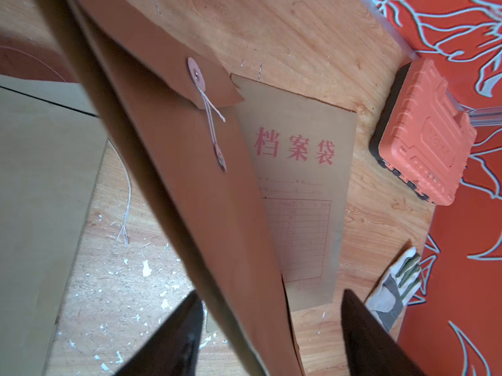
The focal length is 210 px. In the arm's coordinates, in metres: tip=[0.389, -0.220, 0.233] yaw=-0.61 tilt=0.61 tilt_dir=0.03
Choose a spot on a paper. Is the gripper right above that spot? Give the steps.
Paper: pixel (299, 133)
Spot straight below the gripper: (191, 204)
Offset right in the picture ≈ 0.166 m
Offset up in the picture ≈ 0.089 m
Picture right, in the arm's axes = (cos(yaw), sin(yaw)) = (cos(-0.61), sin(-0.61)) = (0.820, -0.573)
Picture up, in the arm's axes = (-sin(yaw), cos(yaw)) = (0.573, 0.820)
Move = offset right × picture right + offset up × picture up = 0.166 × (0.820, -0.573) + 0.089 × (0.573, 0.820) = (0.187, -0.022) m
New position = tip + move = (0.389, -0.220) + (0.187, -0.022) = (0.576, -0.242) m
Length of the move = √(0.187² + (-0.022)²) = 0.188 m
Lined up (within 0.02 m)? 0.188 ≥ 0.02, so no
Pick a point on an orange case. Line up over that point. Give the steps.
Orange case: pixel (422, 141)
Spot straight below the gripper: (191, 204)
Offset right in the picture ≈ 0.408 m
Offset up in the picture ≈ 0.079 m
Picture right, in the arm's axes = (cos(yaw), sin(yaw)) = (cos(-0.61), sin(-0.61)) = (0.820, -0.573)
Picture up, in the arm's axes = (-sin(yaw), cos(yaw)) = (0.573, 0.820)
Move = offset right × picture right + offset up × picture up = 0.408 × (0.820, -0.573) + 0.079 × (0.573, 0.820) = (0.380, -0.169) m
New position = tip + move = (0.389, -0.220) + (0.380, -0.169) = (0.769, -0.389) m
Length of the move = √(0.380² + (-0.169)²) = 0.416 m
Already lined up (within 0.02 m)? 0.416 ≥ 0.02, so no
